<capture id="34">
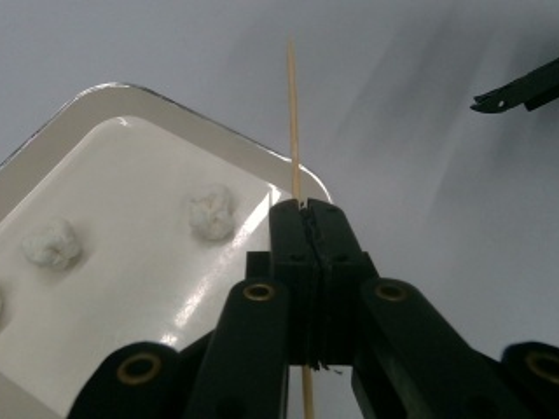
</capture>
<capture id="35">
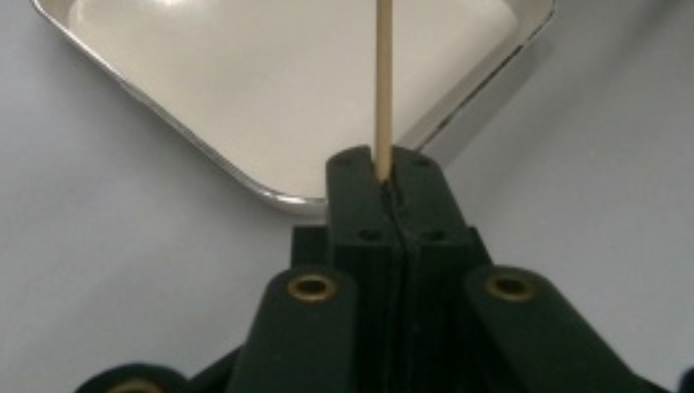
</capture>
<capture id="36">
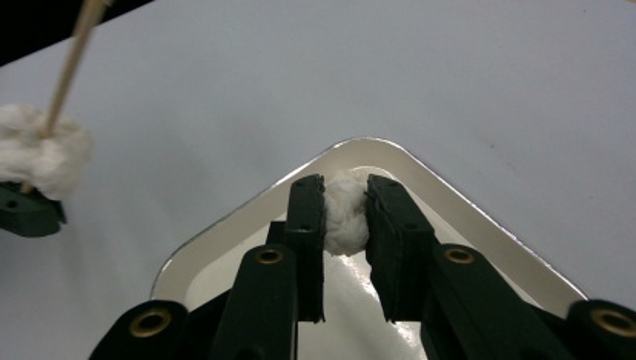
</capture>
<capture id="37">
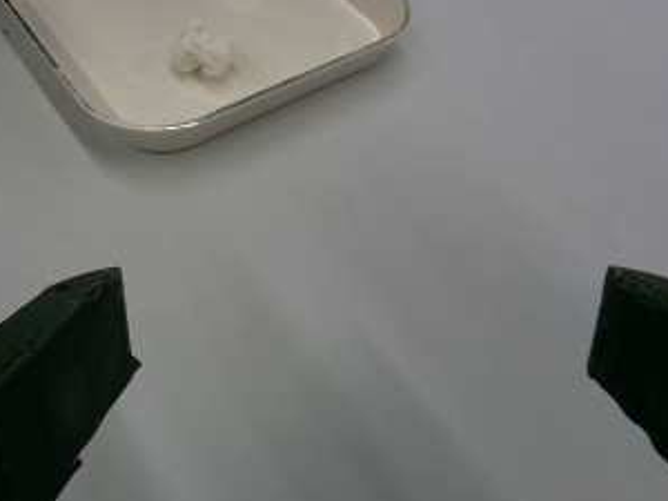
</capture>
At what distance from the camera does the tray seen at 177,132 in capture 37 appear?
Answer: about 16.1 centimeters
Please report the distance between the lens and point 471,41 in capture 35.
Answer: about 22.0 centimeters
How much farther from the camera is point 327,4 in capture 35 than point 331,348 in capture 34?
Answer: 14.3 centimeters
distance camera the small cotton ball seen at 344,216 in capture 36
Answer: about 9.0 centimeters
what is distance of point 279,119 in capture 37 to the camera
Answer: about 19.5 centimeters
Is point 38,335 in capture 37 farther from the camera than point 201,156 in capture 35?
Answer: no
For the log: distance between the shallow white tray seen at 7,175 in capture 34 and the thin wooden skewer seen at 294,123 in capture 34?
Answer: about 14.6 centimeters
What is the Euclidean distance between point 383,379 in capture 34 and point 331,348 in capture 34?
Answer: about 1.5 centimeters
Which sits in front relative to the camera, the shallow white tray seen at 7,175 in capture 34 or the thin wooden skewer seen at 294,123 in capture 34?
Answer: the shallow white tray
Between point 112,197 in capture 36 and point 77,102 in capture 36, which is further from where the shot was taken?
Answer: point 77,102 in capture 36
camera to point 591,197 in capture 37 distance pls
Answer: about 20.0 centimeters
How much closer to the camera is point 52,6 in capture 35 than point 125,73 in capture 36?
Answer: 10.6 centimeters
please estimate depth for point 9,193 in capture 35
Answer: about 16.5 centimeters
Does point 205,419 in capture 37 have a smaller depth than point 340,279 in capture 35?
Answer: no
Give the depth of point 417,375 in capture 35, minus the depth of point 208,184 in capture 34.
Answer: -11.3 centimeters
